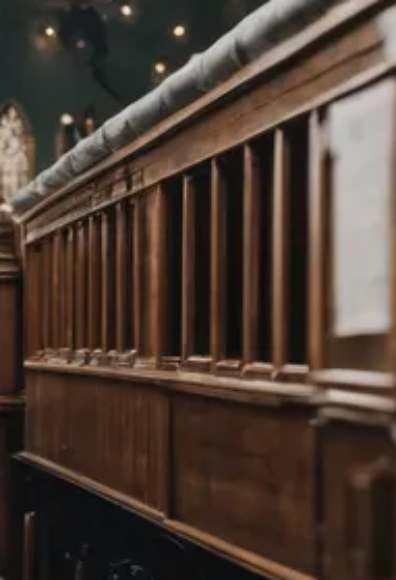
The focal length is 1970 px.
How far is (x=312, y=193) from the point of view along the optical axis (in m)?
4.93

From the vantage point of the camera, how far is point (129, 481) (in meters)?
8.10

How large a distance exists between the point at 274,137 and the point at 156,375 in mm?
1990

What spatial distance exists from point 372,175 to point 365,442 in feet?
1.97

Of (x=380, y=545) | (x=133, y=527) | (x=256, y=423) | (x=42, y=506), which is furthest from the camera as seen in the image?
(x=42, y=506)

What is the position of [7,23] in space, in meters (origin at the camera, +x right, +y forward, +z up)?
(-4.05, 42.19, 5.66)

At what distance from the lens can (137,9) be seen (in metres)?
18.5

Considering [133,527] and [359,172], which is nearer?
[359,172]

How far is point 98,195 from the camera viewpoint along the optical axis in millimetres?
9146

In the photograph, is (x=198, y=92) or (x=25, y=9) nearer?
(x=198, y=92)

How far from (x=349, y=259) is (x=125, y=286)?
13.1 feet

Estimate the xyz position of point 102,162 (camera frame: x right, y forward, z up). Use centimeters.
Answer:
(-43, 888, 57)

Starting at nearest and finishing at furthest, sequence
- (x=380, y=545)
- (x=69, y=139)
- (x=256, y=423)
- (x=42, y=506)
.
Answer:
(x=380, y=545) → (x=256, y=423) → (x=42, y=506) → (x=69, y=139)

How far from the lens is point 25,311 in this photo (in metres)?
12.5

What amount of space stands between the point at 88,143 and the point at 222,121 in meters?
2.91

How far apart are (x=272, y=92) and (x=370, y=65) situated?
3.54 ft

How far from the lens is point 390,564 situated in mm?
4191

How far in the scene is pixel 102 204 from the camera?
29.4ft

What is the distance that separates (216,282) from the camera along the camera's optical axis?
646 centimetres

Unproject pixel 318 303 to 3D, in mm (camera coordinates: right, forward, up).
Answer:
(293, 4781, -33)

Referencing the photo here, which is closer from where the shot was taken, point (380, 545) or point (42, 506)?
point (380, 545)

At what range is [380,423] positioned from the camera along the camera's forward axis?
4241 mm

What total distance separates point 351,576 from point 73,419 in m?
5.50
